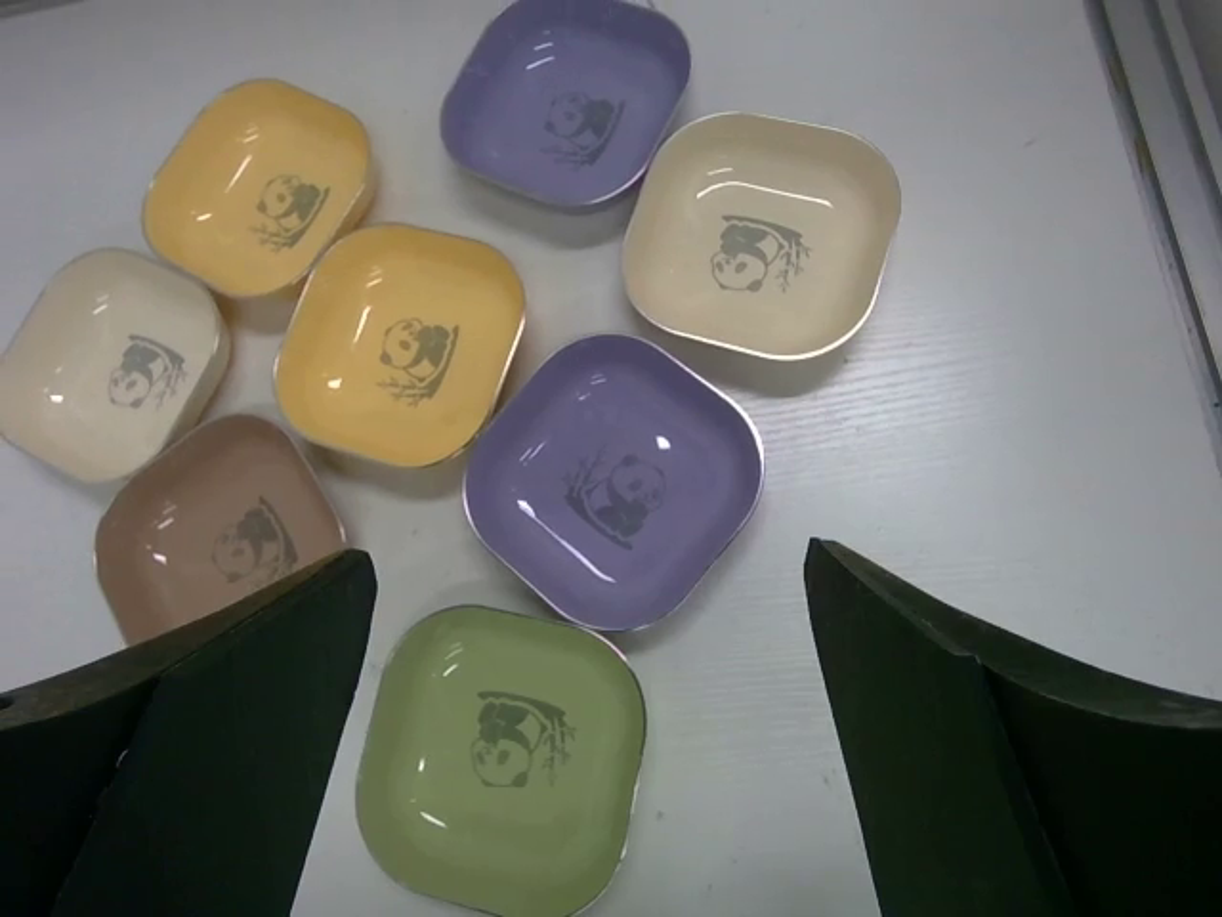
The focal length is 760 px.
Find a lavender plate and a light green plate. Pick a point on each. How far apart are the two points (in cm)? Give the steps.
Lavender plate: pixel (617, 476), depth: about 42.9 cm
Light green plate: pixel (506, 730), depth: about 40.5 cm
Difference across the image: about 14.9 cm
Depth difference = 42.9 - 40.5 = 2.4 cm
Distance = sqrt(difference across the image^2 + depth difference^2) = sqrt(14.9^2 + 2.4^2) = 15.1 cm
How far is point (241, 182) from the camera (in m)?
0.514
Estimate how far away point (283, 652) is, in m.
0.109
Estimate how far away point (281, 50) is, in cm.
54.6
